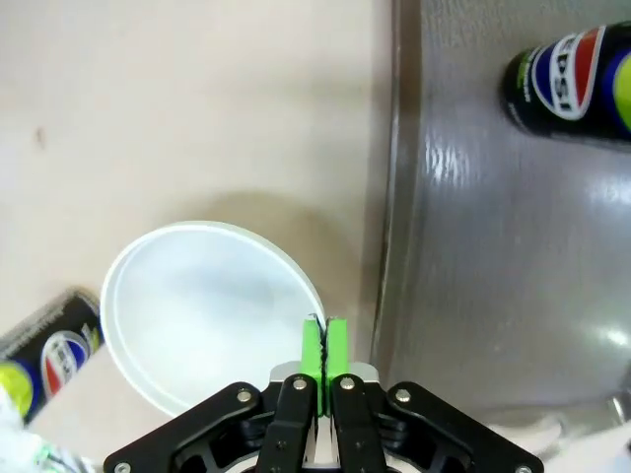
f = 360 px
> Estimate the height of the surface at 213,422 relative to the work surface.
approximately 12.5 cm
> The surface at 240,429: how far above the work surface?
approximately 12.2 cm
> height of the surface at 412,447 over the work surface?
approximately 12.1 cm
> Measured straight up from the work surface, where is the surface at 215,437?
approximately 12.7 cm
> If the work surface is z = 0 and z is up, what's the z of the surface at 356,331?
approximately 0.0 cm
